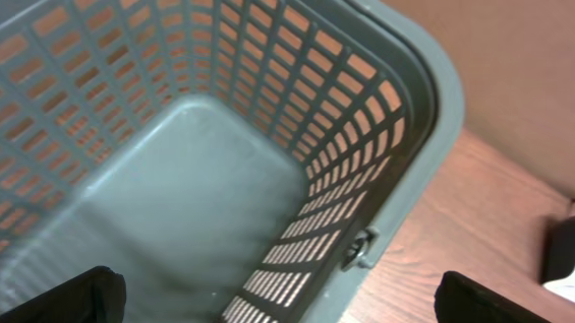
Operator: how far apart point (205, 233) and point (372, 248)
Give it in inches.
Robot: 11.3 in
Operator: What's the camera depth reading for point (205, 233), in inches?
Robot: 16.4 in
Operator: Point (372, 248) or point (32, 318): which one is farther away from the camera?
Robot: point (372, 248)
